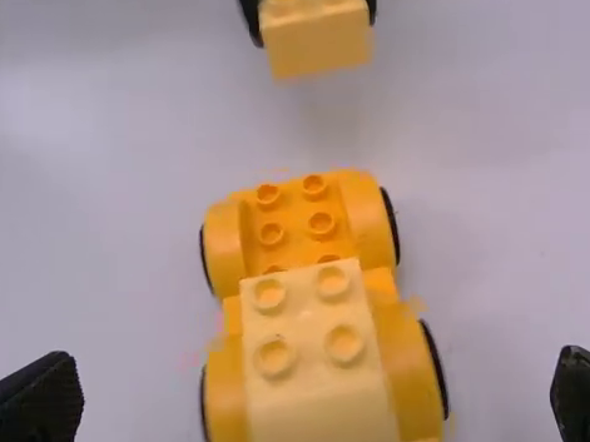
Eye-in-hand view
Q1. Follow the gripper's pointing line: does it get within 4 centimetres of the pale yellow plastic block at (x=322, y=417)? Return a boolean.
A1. true

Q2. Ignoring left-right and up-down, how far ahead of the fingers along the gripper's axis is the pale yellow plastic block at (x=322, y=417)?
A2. I'd say 0.6 centimetres.

